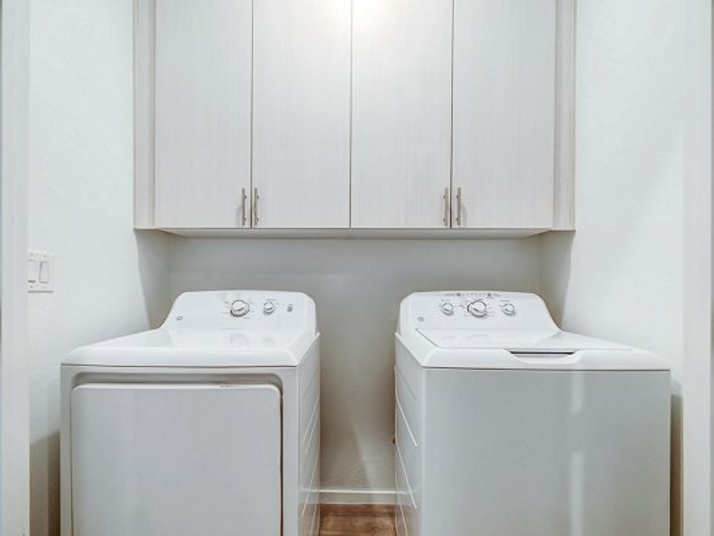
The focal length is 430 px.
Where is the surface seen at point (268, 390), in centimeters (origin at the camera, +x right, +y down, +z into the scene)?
(-23, 32, 111)

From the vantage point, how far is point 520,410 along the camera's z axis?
1.10 metres

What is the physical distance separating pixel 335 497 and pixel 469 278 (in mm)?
1202

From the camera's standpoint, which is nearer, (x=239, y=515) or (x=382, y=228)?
(x=239, y=515)

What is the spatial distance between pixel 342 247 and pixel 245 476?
119 centimetres

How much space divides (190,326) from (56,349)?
0.54 m

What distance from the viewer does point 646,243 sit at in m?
1.34

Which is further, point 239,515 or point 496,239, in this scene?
point 496,239

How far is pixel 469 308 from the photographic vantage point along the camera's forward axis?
178 cm

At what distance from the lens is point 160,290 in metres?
1.98

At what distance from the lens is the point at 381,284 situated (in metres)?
2.08

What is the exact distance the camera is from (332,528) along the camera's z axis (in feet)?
5.94

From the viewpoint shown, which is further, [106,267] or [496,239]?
[496,239]

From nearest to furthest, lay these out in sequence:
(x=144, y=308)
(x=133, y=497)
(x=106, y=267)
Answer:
1. (x=133, y=497)
2. (x=106, y=267)
3. (x=144, y=308)

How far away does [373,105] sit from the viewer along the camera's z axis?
1.71 meters

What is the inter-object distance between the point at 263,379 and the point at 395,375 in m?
0.95

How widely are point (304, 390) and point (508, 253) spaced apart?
1264 millimetres

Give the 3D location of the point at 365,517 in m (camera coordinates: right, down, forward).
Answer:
(0.03, 1.11, 1.92)

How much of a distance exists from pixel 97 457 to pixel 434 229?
135 centimetres

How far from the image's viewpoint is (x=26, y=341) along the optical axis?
95cm

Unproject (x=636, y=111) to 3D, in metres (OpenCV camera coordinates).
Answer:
(0.88, -0.49, 1.39)

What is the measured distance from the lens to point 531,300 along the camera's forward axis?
71.5 inches

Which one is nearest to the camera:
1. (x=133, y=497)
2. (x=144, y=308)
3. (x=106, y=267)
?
(x=133, y=497)
